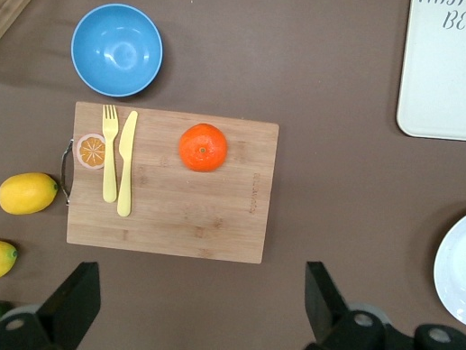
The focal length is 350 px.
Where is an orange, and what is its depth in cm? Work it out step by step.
Position in the image: (203, 142)
Edge pixels: (178, 147), (226, 147)
Size in pixels = 226 - 178 = 48 px
Real size ≈ 7.1 cm
Distance = focal length · real size / size in pixels = 350 · 7.1 / 48 = 51.8 cm
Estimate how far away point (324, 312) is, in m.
0.12
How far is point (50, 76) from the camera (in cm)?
56.9
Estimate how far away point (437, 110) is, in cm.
57.6
